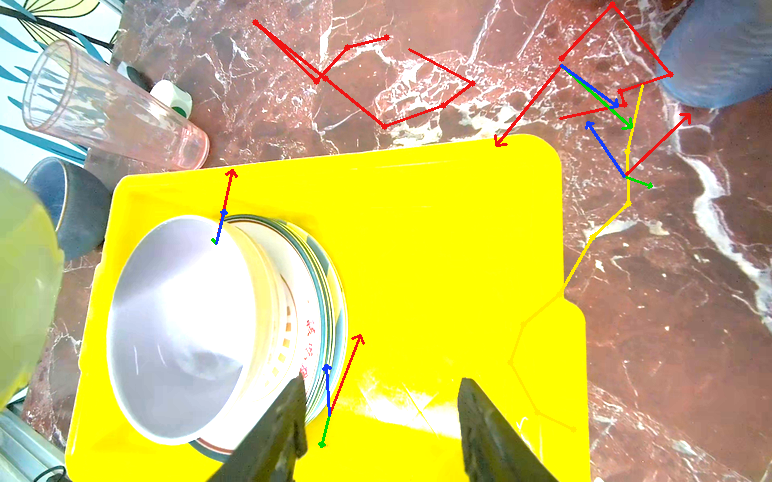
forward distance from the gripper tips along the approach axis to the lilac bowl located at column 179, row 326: 12.9 centimetres
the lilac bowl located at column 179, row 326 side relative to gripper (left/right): Left
